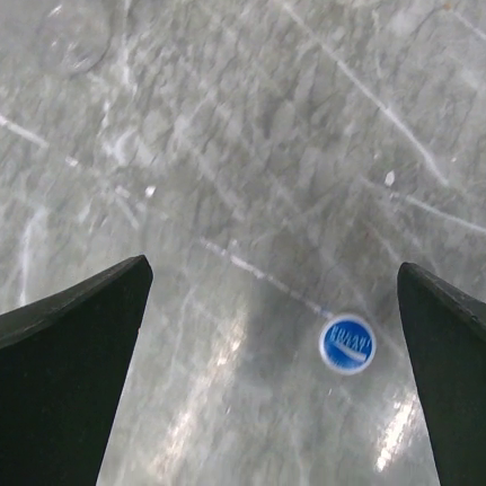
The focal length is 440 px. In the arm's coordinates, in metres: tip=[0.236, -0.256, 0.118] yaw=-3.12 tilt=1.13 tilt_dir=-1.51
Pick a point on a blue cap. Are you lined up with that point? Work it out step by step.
Blue cap: at (347, 344)
Going straight down, the gripper lands at: (297, 293)
Offset right in the picture: about 0.026 m
Offset up in the picture: about -0.027 m
Picture right, in the arm's axes = (cos(yaw), sin(yaw)) = (cos(-3.12), sin(-3.12)) = (-1.000, -0.022)
Picture up, in the arm's axes = (-sin(yaw), cos(yaw)) = (0.022, -1.000)
Move = offset right * picture right + offset up * picture up = 0.026 * (-1.000, -0.022) + (-0.027) * (0.022, -1.000) = (-0.027, 0.026) m
Target = tip + move = (0.236, -0.256) + (-0.027, 0.026) = (0.209, -0.230) m
Length of the move = sqrt((-0.027)^2 + 0.026^2) = 0.037 m
Lined up (within 0.02 m)? 0.037 >= 0.02, so no
